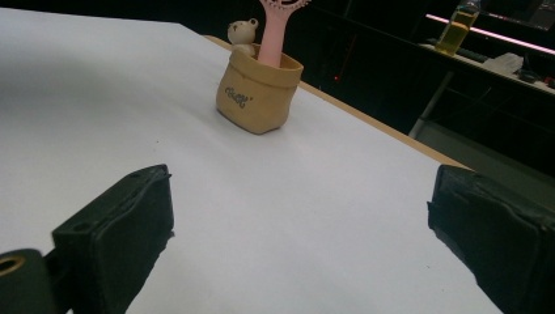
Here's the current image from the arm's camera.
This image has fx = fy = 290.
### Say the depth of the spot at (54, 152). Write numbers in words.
twenty-one centimetres

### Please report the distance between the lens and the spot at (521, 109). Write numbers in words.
one hundred thirty-six centimetres

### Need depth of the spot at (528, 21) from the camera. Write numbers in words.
one hundred twenty centimetres

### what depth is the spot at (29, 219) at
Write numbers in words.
sixteen centimetres

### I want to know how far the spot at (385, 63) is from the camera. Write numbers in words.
one hundred sixty-three centimetres

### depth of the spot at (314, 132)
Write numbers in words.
thirty-six centimetres

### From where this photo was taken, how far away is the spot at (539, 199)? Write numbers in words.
one hundred thirty-seven centimetres

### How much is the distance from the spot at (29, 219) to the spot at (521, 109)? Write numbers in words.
one hundred eighty centimetres

